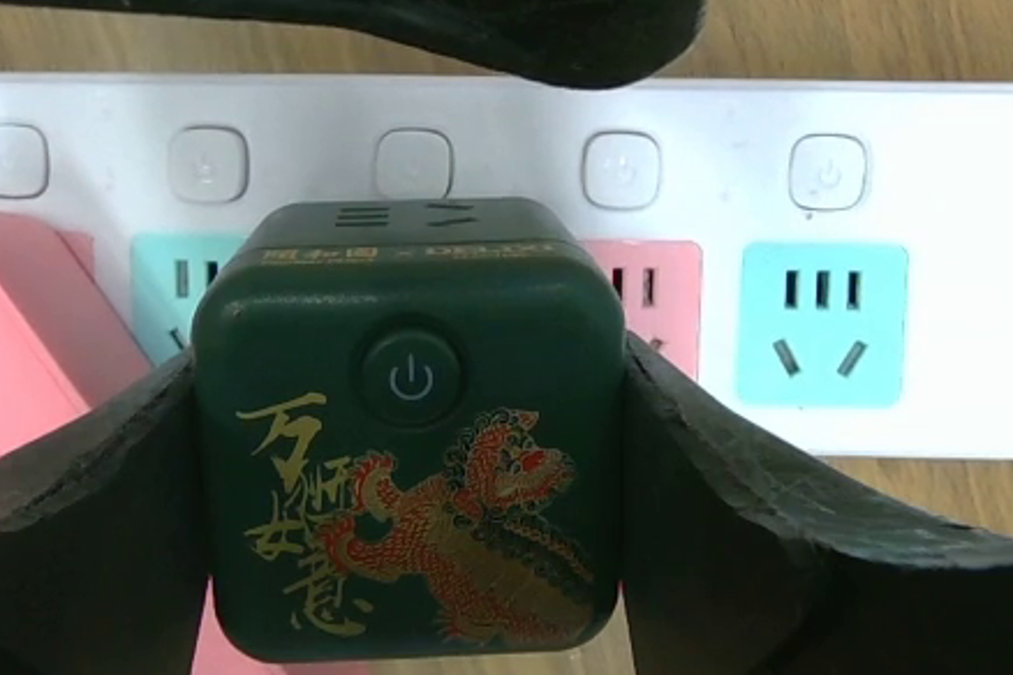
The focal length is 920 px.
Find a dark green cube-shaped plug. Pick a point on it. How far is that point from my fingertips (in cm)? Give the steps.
Where the fingertips would meet: pixel (418, 353), depth ≈ 14.9 cm
Dark green cube-shaped plug: pixel (412, 368), depth ≈ 11.5 cm
Ahead = object depth − fingertip depth = 11.5 − 14.9 = -3.4 cm
Right of the fingertips ≈ 0.0 cm
Down from the fingertips ≈ -0.2 cm
Straight-line distance = √(ahead² + right² + down²) = √((-3.4)² + 0.0² + (-0.2)²) = 3.4 cm
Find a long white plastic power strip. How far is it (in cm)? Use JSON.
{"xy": [993, 183], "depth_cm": 18.2}
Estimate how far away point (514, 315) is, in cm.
11.5
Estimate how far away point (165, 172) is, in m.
0.185
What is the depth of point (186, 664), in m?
0.117
